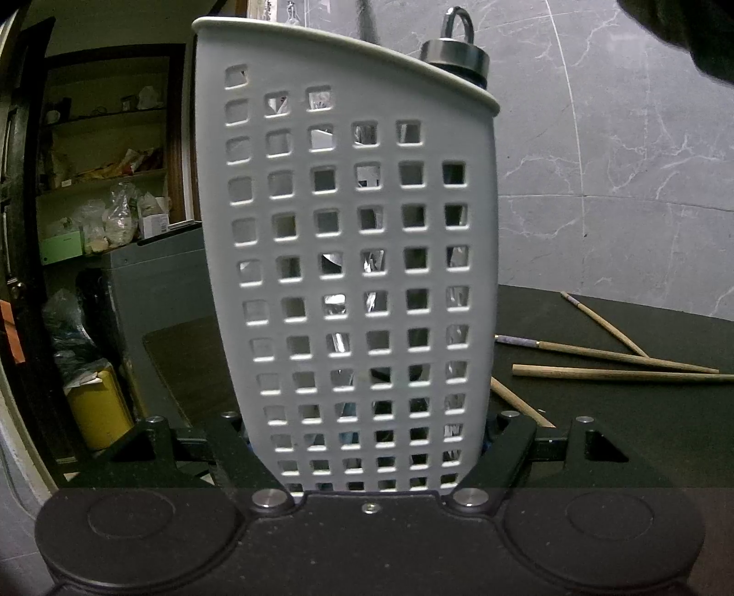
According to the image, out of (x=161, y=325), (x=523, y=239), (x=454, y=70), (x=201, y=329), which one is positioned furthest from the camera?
(x=161, y=325)

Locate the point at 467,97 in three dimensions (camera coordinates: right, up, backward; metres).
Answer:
(0.022, 0.048, -0.063)

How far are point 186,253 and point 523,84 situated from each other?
0.969 metres

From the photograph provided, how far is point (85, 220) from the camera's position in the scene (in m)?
1.254

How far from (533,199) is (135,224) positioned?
1778 mm

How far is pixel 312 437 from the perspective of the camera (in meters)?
0.090

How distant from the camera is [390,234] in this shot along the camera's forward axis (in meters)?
0.071

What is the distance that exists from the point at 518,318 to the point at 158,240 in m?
0.952

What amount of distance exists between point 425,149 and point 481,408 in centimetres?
6.6

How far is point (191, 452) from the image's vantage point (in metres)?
0.088

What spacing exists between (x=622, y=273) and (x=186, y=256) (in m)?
1.068

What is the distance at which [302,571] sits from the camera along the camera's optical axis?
3.9cm

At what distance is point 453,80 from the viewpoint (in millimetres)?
60

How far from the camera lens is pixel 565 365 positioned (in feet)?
0.756

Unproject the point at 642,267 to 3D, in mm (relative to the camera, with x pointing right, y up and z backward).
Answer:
(372, 61, -351)

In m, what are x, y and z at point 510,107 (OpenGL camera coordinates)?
(0.220, 0.313, -0.422)

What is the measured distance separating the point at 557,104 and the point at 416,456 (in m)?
0.508

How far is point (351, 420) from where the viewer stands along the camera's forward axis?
0.086 metres

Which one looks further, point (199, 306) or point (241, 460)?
point (199, 306)

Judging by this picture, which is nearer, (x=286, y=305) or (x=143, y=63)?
(x=286, y=305)

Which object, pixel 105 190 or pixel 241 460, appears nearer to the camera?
pixel 241 460

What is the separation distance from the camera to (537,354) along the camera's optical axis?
0.257 m

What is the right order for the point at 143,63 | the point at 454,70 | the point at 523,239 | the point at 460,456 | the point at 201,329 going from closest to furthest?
1. the point at 454,70
2. the point at 460,456
3. the point at 201,329
4. the point at 523,239
5. the point at 143,63
